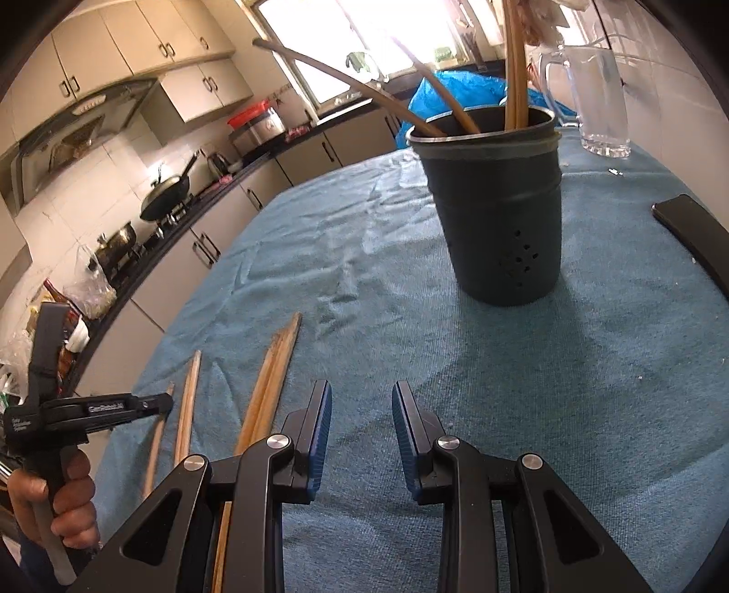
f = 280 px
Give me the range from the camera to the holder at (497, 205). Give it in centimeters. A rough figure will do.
Roughly 11cm.
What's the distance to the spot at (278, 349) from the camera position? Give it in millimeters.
Around 204mm.
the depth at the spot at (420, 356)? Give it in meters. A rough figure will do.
The spot at (420, 356) sits about 0.15m away.
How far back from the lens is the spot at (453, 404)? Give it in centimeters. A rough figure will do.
The camera is 13cm from the spot at (453, 404).
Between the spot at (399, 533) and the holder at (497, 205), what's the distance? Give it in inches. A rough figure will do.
Approximately 6in.
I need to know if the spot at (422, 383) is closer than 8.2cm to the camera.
nope
